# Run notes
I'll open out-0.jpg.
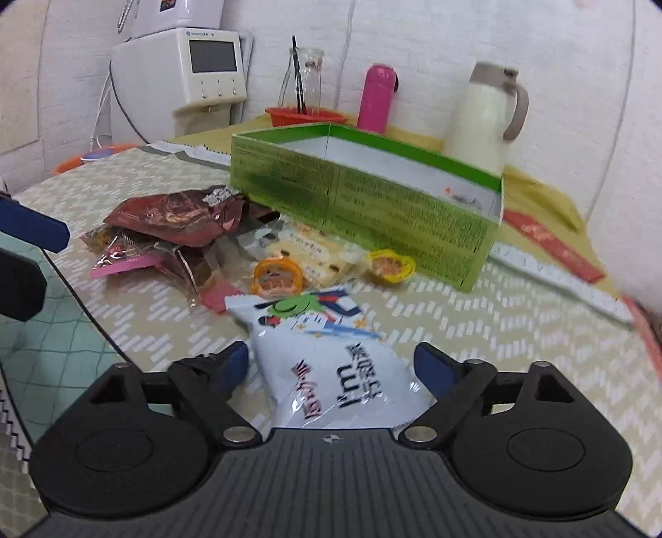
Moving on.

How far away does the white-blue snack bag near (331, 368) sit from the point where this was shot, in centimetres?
13.5 cm
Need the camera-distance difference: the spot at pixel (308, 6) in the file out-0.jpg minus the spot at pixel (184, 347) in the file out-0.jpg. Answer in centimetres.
42.0 cm
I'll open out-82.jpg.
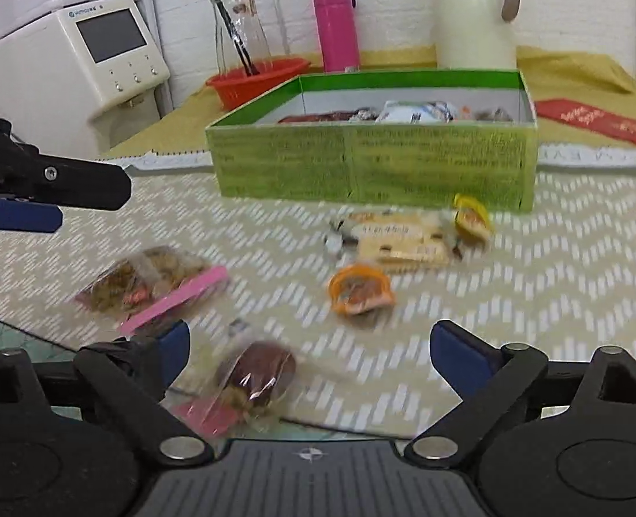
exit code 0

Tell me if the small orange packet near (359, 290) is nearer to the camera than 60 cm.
yes
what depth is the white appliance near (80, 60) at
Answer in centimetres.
63.4 cm
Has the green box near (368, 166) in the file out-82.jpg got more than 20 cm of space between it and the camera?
yes
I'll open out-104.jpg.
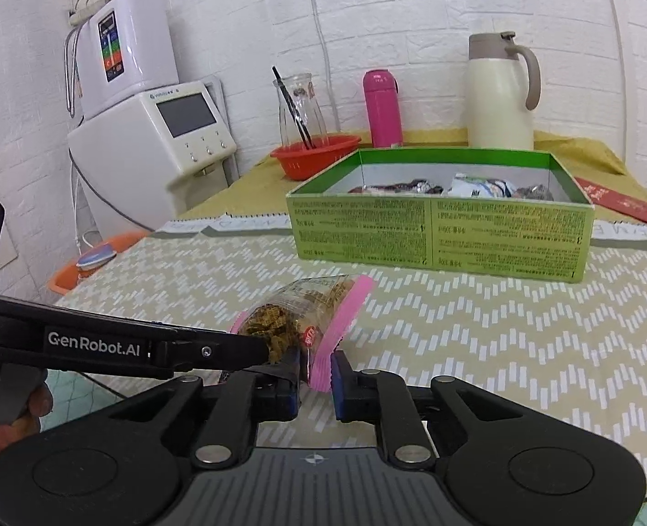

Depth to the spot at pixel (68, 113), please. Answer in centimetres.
78.2 cm
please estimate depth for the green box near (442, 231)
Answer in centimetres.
27.0 cm
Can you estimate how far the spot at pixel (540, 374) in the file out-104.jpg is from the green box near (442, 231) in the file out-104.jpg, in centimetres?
14.2 cm
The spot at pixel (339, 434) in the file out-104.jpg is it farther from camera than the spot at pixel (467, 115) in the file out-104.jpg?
no
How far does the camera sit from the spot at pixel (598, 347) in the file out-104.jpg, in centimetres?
16.9 cm
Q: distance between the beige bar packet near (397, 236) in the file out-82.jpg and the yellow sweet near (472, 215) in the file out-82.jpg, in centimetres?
5.6 cm
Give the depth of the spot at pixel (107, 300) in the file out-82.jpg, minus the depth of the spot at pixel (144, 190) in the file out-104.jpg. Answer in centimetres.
-46.1 cm
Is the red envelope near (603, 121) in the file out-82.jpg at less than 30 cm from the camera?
no
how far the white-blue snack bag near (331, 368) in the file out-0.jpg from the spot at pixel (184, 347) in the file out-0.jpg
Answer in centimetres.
8.7 cm
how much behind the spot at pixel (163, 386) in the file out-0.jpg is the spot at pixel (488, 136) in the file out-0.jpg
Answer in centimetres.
39.9 cm
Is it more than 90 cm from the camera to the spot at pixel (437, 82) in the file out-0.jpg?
no
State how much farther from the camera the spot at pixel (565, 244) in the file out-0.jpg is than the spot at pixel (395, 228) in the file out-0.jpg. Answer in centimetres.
15.4 cm
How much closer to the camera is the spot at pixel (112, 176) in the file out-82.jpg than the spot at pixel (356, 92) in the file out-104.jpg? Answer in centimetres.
52.7 cm
